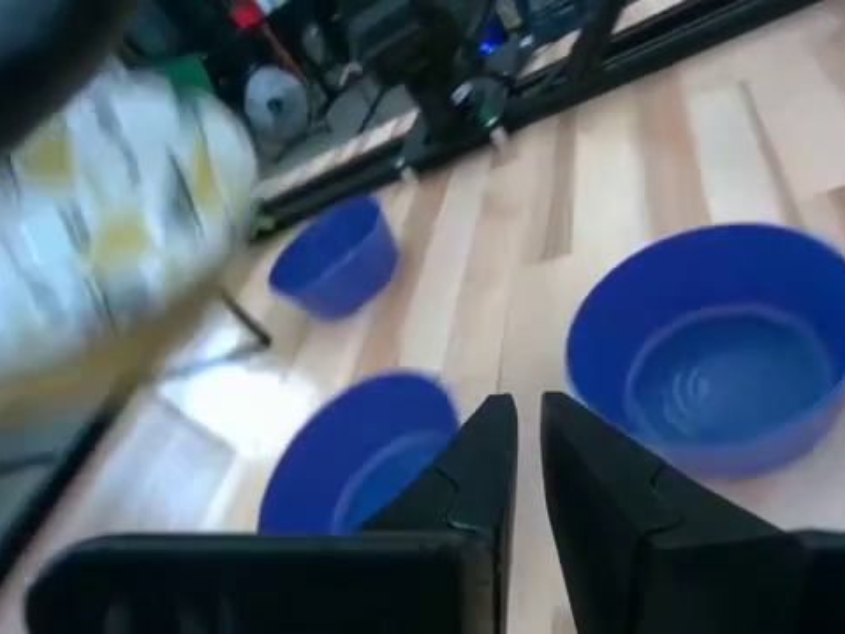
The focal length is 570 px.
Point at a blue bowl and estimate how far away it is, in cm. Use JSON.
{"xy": [715, 346], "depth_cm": 28.6}
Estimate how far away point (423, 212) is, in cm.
56.4
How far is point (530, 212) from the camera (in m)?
0.464
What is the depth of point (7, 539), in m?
0.498
